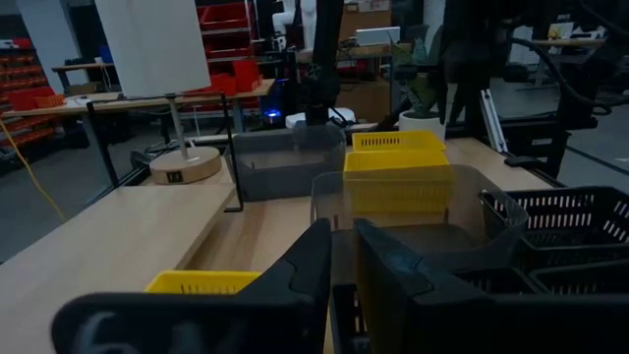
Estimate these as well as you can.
- From where this photo was taken, how far away is the spot at <251, 113> in cm? Round it. Tell me briefly.
- About 303 centimetres from the camera.
- For this image, determine the depth of the spot at <439, 295>. (Unit: cm) Round it. Tell me briefly.
- Around 6 centimetres.
- In this photo, does the spot at <563, 107> lie less than 120 centimetres from the point the shot was taken from?
- yes
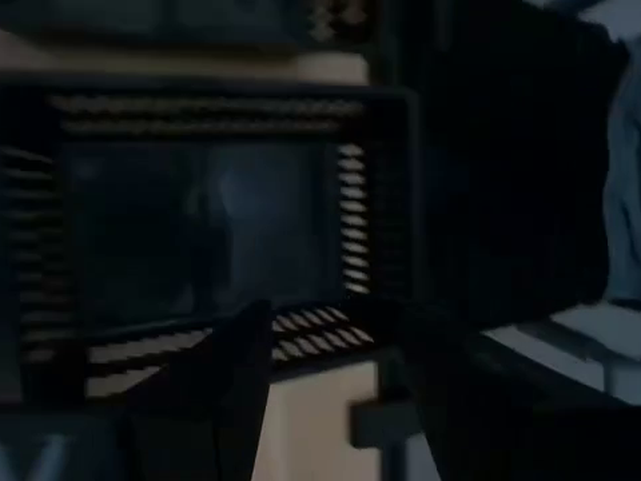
- From where this photo was taken, how far away is the spot at <146, 143> in cm? Round it. Tell me briefly.
- About 20 centimetres from the camera.
- For this image, determine the depth of the spot at <176, 425>. (Unit: cm) Round it. Tell me briefly.
- Around 4 centimetres.
- In this photo, does the spot at <405, 400> lie less than 20 centimetres from the point the shot was taken from?
- no
